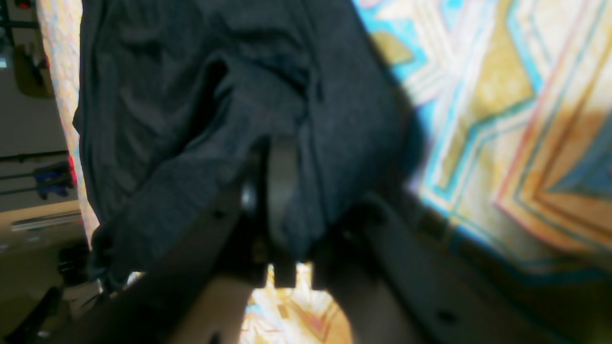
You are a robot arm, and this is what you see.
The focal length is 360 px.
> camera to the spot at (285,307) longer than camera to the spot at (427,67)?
yep
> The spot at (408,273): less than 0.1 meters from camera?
yep
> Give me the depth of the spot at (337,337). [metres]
0.148 meters
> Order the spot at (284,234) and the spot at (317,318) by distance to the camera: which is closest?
the spot at (284,234)
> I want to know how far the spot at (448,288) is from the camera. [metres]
0.064 meters
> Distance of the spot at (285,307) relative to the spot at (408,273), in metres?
0.126 meters
